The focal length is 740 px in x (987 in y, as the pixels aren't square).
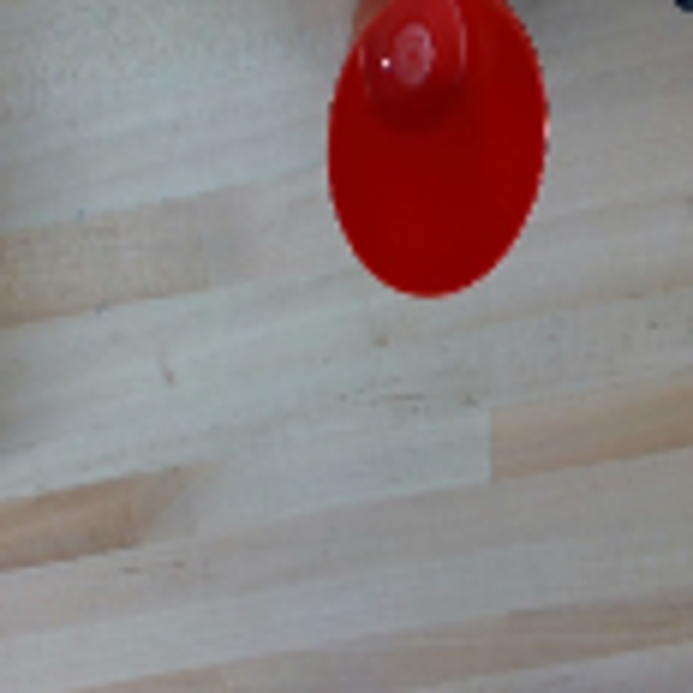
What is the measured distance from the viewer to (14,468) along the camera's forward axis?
1.282 feet

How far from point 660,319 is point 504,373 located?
78 millimetres

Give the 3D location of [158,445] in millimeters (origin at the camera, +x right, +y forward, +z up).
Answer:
(-99, 389, -39)

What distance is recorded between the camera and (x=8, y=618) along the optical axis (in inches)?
16.77

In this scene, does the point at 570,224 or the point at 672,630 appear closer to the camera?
the point at 570,224

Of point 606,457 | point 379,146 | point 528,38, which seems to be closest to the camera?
point 528,38

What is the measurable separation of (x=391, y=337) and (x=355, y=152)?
3.66 inches

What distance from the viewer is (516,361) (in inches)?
14.85

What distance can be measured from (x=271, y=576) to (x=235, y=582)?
0.021 meters

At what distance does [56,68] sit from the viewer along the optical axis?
1.048ft

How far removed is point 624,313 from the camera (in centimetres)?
37.0

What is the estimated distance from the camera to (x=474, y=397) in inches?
15.11

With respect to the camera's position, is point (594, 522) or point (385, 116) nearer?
point (385, 116)

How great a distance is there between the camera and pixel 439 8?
12.53 inches

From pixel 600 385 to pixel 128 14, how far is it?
0.263 m

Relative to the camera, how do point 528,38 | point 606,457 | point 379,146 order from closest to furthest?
1. point 528,38
2. point 379,146
3. point 606,457

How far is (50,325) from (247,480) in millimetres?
117

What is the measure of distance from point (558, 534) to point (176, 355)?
0.222 m

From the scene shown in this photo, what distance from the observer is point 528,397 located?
38.5cm

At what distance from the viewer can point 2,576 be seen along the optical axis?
1.363 feet

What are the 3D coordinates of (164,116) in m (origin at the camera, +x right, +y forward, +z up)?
(-0.081, 0.328, 0.077)

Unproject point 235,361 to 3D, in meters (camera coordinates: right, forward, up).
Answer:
(-0.056, 0.372, -0.006)

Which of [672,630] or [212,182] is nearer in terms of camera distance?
[212,182]
